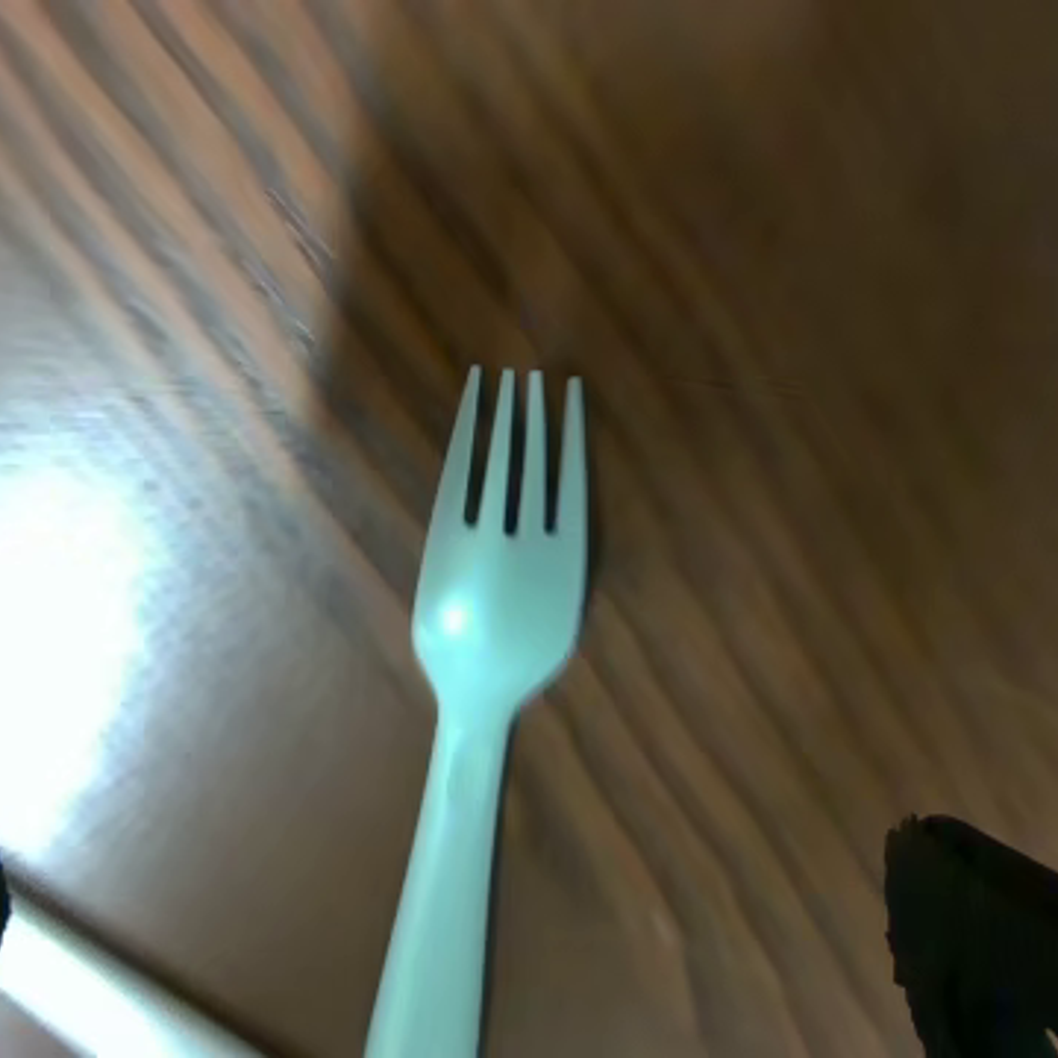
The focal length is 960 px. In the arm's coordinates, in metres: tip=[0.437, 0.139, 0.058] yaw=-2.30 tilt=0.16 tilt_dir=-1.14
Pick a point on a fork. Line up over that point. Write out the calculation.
Fork: at (501, 577)
Where the gripper would land: (404, 619)
Gap right in the picture ~ 0.015 m
Gap up in the picture ~ 0.009 m
Picture right, in the arm's axes = (cos(yaw), sin(yaw)) = (cos(-2.30), sin(-2.30)) = (-0.666, -0.746)
Picture up, in the arm's axes = (-sin(yaw), cos(yaw)) = (0.746, -0.666)
Move = gap right * picture right + gap up * picture up = 0.015 * (-0.666, -0.746) + 0.009 * (0.746, -0.666) = (-0.003, -0.017) m
Target = tip + move = (0.437, 0.139) + (-0.003, -0.017) = (0.434, 0.122) m
Distance to move = sqrt((-0.003)**2 + (-0.017)**2) = 0.017 m
Already lined up (within 0.02 m)? 0.017 < 0.02, so yes
